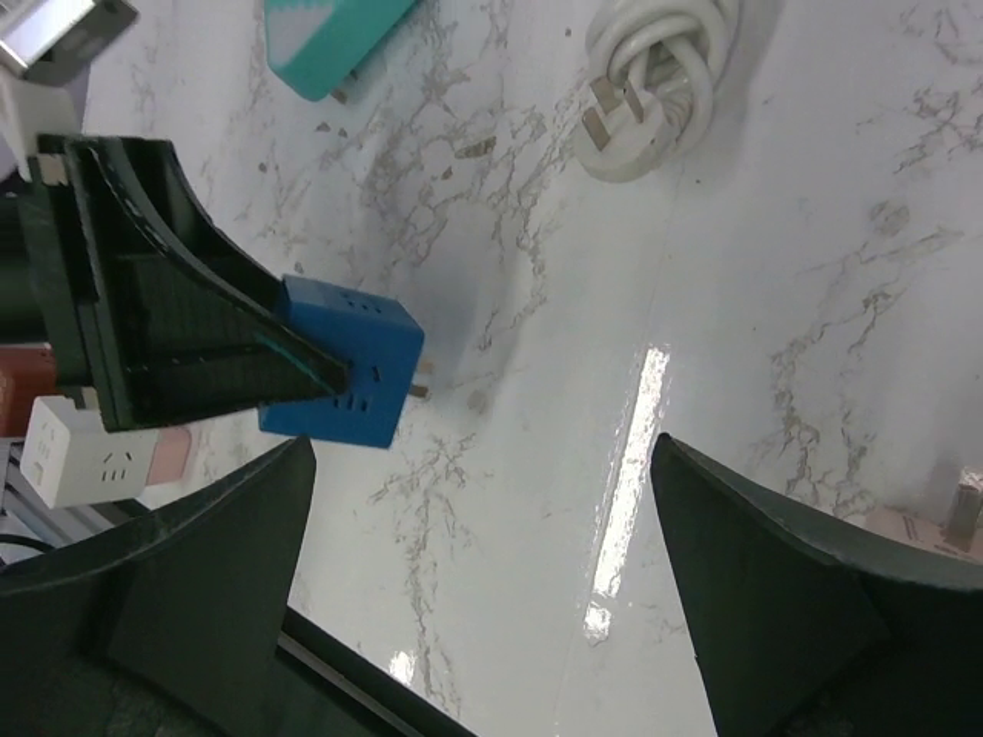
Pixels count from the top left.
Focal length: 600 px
After a 90-degree counterclockwise rotation of the image, is the blue block located at (363, 329) positioned above or below the white power cube located at (77, 464)?
above
If rows were numbered upward starting from the bottom edge, which of the teal plug located at (318, 39) or the white power cube located at (77, 464) would be in a lower-numbered row?
the white power cube
Someone behind the camera has a finger on the teal plug located at (318, 39). Should I tell them to slide it right or left to reach the white power cube located at (77, 464)?
left
Which is safer from a crop that removes the bottom part of the photo, the teal plug located at (318, 39) or the blue block located at (363, 329)?
the teal plug
After rotating the image 180 degrees, would the white power cube located at (77, 464) be shown lower than the blue block located at (363, 329)?
no
